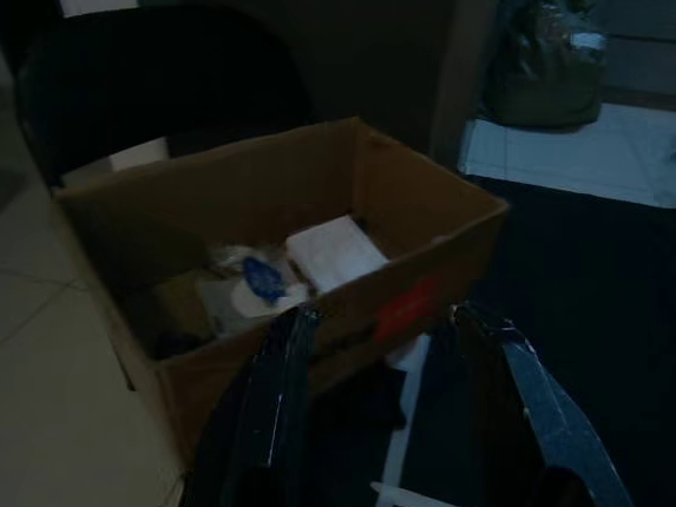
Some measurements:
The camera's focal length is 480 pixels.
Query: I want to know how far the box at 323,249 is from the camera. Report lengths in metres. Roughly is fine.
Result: Approximately 0.68 metres.
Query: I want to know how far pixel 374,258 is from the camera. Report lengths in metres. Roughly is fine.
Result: Approximately 0.67 metres.
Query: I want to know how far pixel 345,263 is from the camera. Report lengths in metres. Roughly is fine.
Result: Approximately 0.66 metres.
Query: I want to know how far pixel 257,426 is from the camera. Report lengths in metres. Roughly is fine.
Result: Approximately 0.07 metres.
